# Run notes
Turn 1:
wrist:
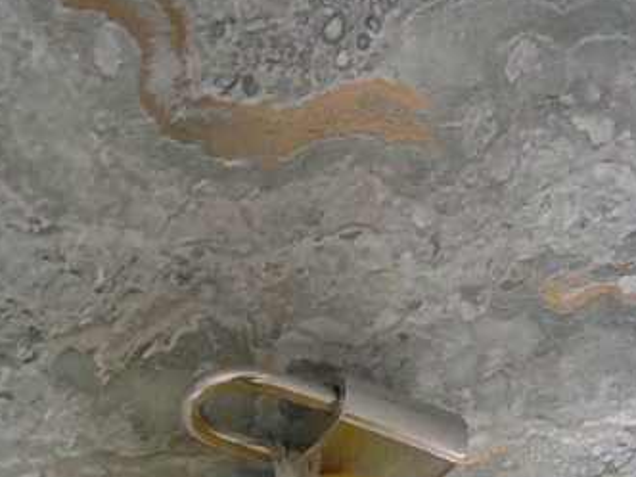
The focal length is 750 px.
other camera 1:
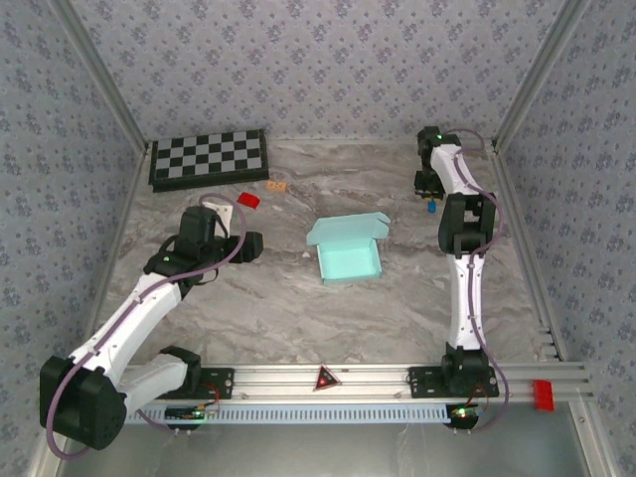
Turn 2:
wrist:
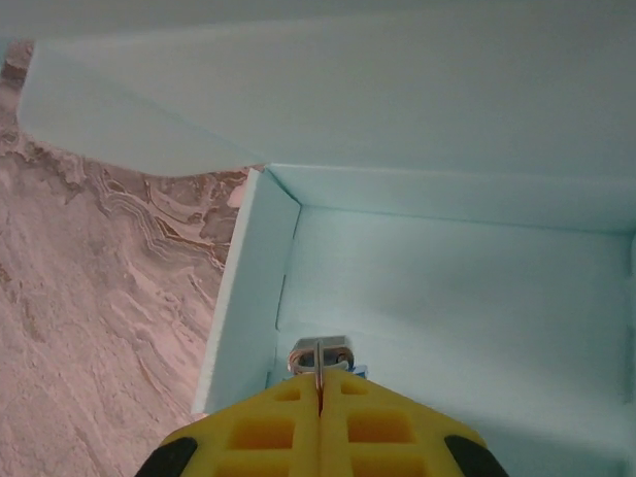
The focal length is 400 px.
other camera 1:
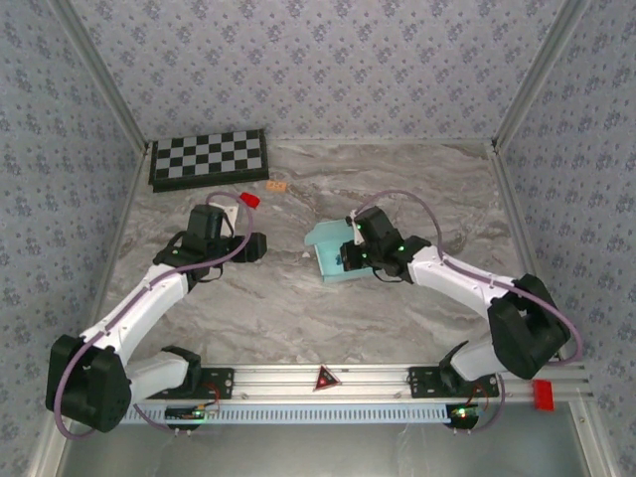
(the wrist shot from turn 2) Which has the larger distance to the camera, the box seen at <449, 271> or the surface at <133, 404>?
The surface at <133, 404>.
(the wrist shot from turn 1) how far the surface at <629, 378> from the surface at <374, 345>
Roughly 1.6 inches.
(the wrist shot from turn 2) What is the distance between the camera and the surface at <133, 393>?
Roughly 8.7 inches.
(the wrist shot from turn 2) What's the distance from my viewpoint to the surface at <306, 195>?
Roughly 7.5 inches.
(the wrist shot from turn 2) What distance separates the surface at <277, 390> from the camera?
Roughly 3.2 inches.
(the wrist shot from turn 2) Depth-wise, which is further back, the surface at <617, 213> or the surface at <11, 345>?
The surface at <11, 345>.
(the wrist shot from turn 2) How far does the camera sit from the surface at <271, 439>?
Roughly 2.9 inches.
